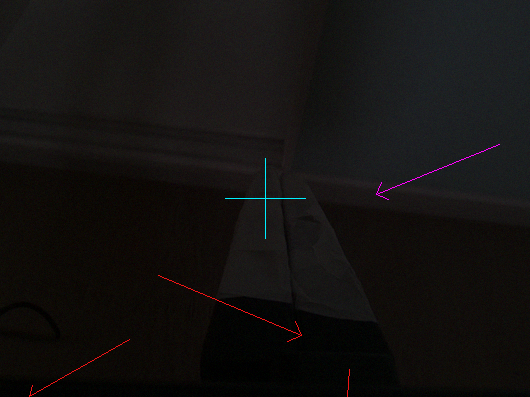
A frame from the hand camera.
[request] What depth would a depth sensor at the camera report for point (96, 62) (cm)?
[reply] 80.6
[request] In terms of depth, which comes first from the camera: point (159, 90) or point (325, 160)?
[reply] point (325, 160)
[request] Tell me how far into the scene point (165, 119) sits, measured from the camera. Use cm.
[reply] 75.4
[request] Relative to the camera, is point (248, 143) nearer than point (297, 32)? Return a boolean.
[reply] true
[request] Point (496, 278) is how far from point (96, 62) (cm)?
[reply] 99.0
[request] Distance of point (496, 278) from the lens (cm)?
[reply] 73.1
